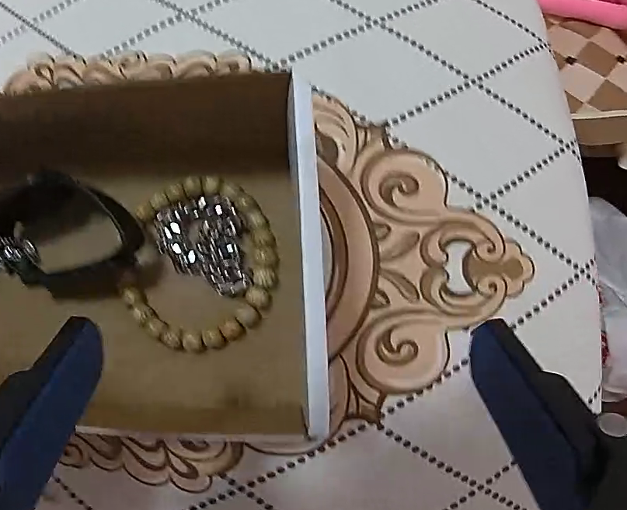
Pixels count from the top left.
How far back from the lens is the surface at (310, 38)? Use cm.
Roughly 23.8 centimeters.
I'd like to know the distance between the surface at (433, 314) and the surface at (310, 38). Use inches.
Approximately 6.1 inches.
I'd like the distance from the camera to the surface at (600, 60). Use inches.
I'd estimate 19.8 inches.
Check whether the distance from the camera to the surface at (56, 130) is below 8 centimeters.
No
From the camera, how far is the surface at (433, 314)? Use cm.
21.1 centimeters from the camera.
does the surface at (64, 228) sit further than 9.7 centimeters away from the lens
Yes
